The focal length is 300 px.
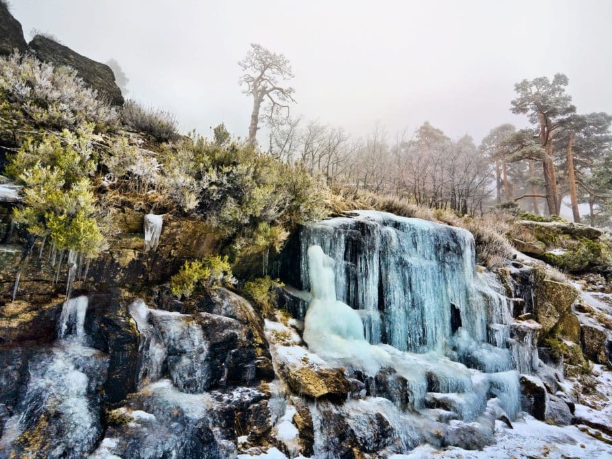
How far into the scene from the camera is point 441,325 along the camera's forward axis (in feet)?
25.1

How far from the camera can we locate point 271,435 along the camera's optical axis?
4080 millimetres

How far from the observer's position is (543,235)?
13924 mm

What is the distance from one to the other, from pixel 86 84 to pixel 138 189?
551 cm

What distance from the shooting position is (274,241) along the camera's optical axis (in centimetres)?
642

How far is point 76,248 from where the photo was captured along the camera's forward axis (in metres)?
4.03

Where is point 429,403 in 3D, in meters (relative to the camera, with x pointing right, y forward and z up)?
(2.34, 5.64, -3.29)

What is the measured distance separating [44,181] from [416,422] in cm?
692

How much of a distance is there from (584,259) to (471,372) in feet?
30.7

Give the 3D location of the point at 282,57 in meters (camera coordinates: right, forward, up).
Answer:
(-1.51, 19.14, 11.05)

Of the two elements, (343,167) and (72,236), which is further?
(343,167)

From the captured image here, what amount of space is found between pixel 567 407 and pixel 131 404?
883 cm

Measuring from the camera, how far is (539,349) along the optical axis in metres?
8.10

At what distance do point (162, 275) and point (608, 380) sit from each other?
11.5 metres

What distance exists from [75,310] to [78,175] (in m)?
2.09

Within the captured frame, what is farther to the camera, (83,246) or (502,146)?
(502,146)

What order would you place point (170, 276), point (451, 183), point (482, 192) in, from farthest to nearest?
point (482, 192) → point (451, 183) → point (170, 276)

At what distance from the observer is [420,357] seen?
22.5ft

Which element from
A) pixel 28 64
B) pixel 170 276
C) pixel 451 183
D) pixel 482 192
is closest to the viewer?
pixel 170 276

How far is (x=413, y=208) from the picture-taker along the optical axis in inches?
434

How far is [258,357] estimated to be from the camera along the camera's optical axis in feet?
15.8

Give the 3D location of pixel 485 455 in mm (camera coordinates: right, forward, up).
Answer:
(2888, 4792, -3634)

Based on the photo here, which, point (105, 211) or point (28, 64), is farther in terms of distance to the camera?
point (28, 64)
